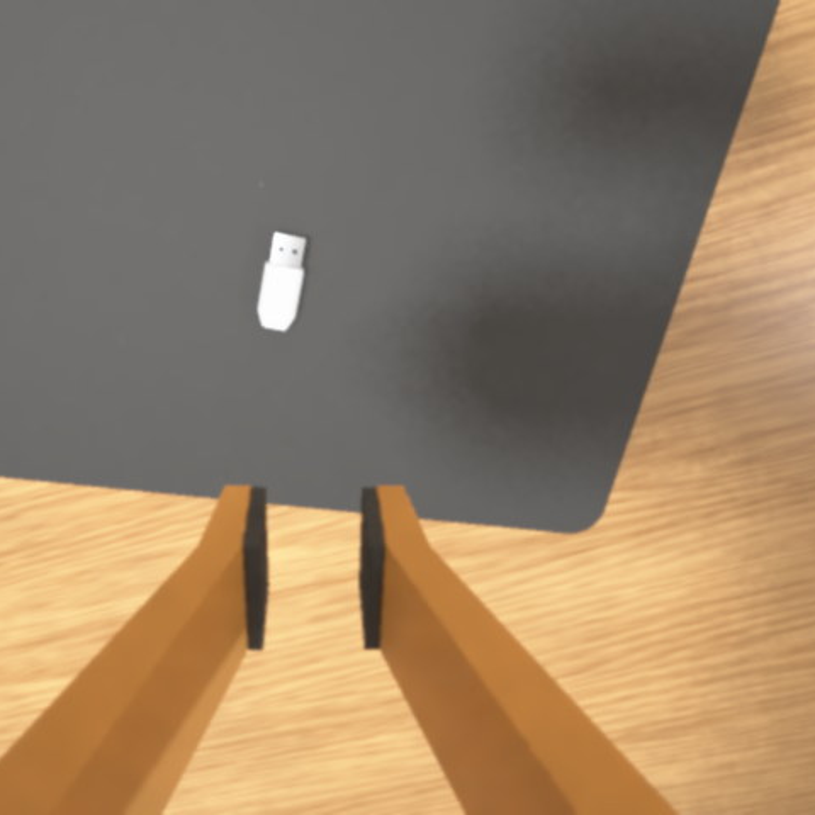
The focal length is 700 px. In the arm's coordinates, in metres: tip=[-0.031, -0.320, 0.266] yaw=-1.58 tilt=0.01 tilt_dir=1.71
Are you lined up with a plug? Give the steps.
Plug: at (282, 281)
Going straight down, the gripper lands at: (318, 265)
Offset right in the image ≈ -0.014 m
Offset up in the image ≈ -0.004 m
Image right, in the arm's axes = (cos(yaw), sin(yaw)) = (cos(-1.58), sin(-1.58)) = (-0.009, -1.000)
Image up, in the arm's axes = (-sin(yaw), cos(yaw)) = (1.000, -0.009)
Move = offset right × image right + offset up × image up = -0.014 × (-0.009, -1.000) + (-0.004) × (1.000, -0.009) = (-0.004, 0.014) m
Target = tip + move = (-0.031, -0.320) + (-0.004, 0.014) = (-0.035, -0.306) m
Length of the move = √((-0.004)² + 0.014²) = 0.015 m
Lined up (within 0.02 m)? 0.015 < 0.02, so yes
